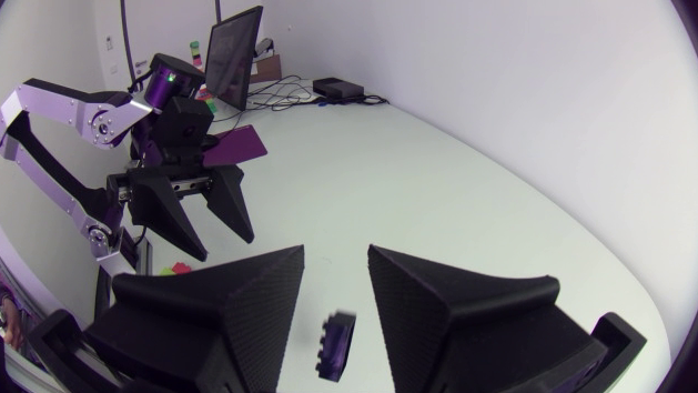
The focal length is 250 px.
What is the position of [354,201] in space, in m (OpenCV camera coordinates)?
(0.011, 0.010, 0.512)

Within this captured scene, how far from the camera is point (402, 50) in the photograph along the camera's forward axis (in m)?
0.798

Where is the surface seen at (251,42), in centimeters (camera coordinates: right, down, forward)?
(-31.9, -50.5, 67.5)

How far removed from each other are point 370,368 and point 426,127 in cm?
73.6

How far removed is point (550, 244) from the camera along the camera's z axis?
400 mm

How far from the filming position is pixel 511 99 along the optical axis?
0.533 metres

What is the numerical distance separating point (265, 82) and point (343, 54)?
0.492m

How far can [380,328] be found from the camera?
0.308 metres

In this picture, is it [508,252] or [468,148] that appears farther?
[468,148]

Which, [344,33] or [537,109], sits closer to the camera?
[537,109]

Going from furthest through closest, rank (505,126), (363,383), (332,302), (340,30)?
(340,30), (505,126), (332,302), (363,383)

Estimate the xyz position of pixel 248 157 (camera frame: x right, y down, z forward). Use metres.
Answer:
(-0.277, -0.107, 0.651)

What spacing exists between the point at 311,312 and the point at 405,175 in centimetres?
37.9

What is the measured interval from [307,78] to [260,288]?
1.723 metres

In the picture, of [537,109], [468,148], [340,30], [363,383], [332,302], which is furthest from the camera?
[340,30]

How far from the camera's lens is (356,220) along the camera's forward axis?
471 mm

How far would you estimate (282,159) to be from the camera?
64.0cm

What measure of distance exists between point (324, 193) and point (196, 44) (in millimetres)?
873

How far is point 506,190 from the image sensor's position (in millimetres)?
539

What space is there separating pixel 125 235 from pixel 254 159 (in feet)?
1.310

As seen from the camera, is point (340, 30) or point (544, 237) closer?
point (544, 237)

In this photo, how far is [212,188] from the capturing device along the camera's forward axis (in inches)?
9.07

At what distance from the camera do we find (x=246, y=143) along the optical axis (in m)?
0.711
